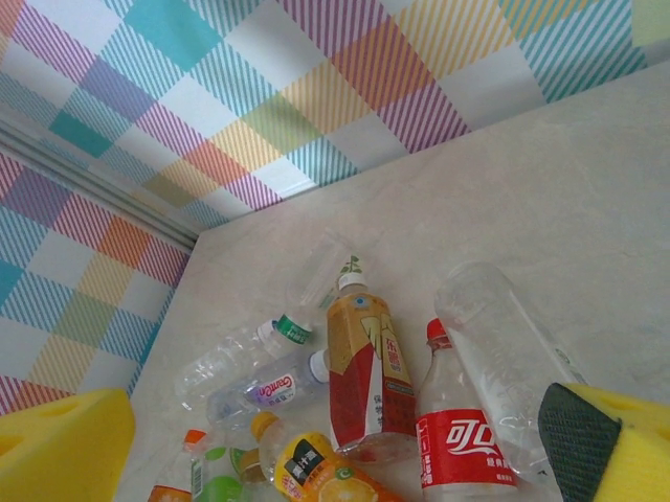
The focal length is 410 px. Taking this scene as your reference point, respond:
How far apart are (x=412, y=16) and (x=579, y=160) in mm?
208

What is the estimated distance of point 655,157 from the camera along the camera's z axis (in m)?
0.328

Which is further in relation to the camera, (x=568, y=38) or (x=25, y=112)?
(x=25, y=112)

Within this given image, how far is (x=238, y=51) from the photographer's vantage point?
0.478 metres

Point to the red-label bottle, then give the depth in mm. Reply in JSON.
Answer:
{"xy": [459, 441], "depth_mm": 267}

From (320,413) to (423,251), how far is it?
204 mm

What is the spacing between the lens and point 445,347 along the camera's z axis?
0.329 m

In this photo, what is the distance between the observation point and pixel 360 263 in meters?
0.468

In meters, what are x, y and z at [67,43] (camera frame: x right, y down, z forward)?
(-0.340, -0.271, 0.527)

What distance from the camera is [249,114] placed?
22.23 inches

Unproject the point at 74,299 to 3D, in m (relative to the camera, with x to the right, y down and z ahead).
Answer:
(-0.487, 0.090, 0.779)

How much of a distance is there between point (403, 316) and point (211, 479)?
0.257 meters

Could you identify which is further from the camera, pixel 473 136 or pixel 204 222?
pixel 204 222

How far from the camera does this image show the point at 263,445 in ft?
1.297

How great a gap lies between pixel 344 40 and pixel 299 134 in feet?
0.544

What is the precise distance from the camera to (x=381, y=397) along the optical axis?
0.324m

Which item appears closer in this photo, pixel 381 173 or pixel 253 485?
pixel 253 485

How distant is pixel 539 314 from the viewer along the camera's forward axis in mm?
331
